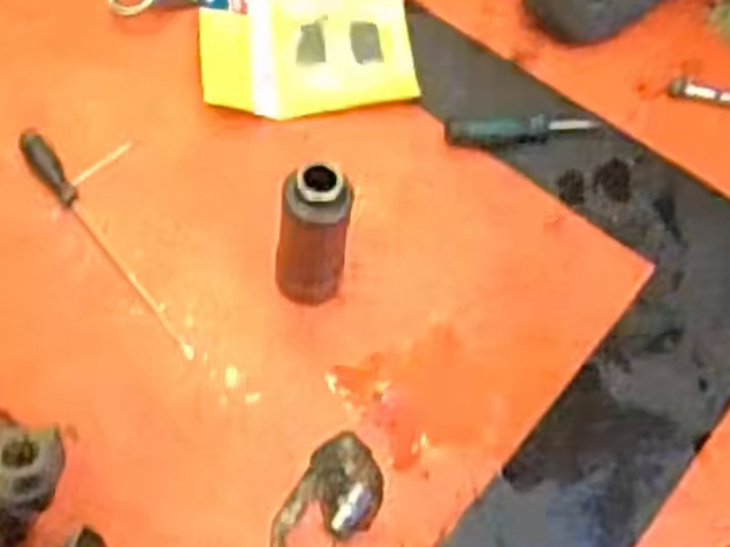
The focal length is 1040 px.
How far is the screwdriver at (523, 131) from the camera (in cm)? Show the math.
Edges: (445, 137), (602, 125)
True size across the line of sight ≈ 13.6 cm
Size in the image = √((602 − 445)² + (137 − 125)²) = 157 px
Distance from the camera = focal length × true size / size in the image = 1040 × 13.6 / 157 = 90.1 cm
